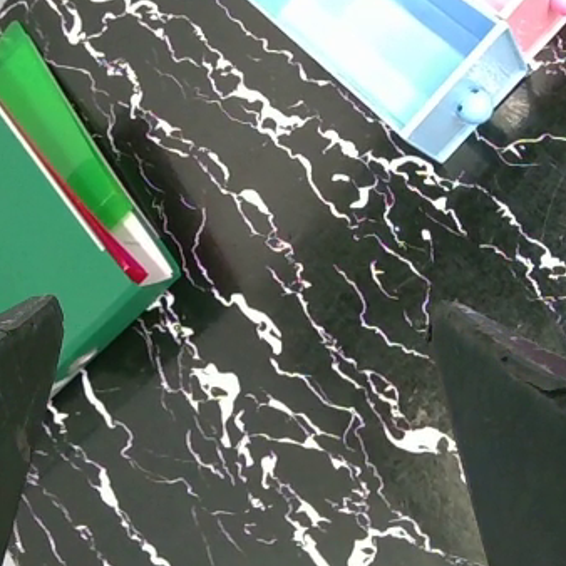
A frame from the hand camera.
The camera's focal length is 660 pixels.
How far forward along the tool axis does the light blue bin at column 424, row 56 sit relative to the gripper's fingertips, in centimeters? Close to 26.6 centimeters.
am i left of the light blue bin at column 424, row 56 yes
